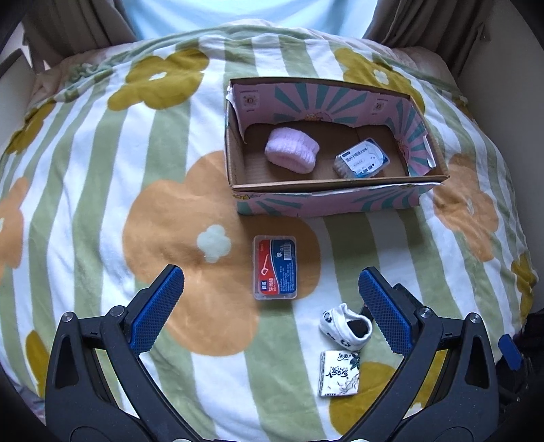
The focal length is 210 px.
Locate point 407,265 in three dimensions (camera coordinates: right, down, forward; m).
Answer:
(0.218, 0.091, 0.280)

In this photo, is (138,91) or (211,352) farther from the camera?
(138,91)

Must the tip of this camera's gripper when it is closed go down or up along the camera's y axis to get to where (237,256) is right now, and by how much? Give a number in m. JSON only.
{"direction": "down", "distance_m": 0.027}

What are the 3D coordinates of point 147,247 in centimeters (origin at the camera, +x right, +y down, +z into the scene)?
(-17.3, 5.3, 24.9)

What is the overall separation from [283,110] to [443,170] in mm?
277

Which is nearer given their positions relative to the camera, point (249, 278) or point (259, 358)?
point (259, 358)

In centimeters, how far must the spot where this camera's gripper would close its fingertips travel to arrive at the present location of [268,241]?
12.2

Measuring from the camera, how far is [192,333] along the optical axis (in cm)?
20.8

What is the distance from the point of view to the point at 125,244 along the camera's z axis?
242mm

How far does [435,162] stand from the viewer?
255mm

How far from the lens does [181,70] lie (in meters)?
0.386

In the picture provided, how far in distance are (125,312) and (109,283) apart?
236 mm

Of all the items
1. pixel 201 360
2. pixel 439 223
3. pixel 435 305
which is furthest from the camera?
pixel 439 223

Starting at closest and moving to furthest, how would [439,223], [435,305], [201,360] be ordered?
[201,360]
[435,305]
[439,223]

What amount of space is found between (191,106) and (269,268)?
31.4 cm

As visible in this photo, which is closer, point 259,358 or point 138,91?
point 259,358

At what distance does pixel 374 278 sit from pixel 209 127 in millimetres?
337

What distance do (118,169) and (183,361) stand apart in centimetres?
30.7

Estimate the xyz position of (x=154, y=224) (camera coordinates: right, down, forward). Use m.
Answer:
(-0.167, 0.022, 0.263)

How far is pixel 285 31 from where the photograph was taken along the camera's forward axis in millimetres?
438

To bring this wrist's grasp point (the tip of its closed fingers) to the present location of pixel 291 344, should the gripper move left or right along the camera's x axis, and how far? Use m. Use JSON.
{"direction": "right", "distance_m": 0.023}

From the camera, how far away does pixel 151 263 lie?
242mm

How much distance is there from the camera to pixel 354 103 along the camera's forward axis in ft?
0.982

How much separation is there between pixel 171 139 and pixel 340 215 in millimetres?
302

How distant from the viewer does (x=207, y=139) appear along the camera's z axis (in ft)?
1.074

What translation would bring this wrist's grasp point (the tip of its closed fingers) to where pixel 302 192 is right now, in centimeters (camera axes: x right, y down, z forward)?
(3.2, -5.2, 9.2)

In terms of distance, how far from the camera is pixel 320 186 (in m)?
0.215
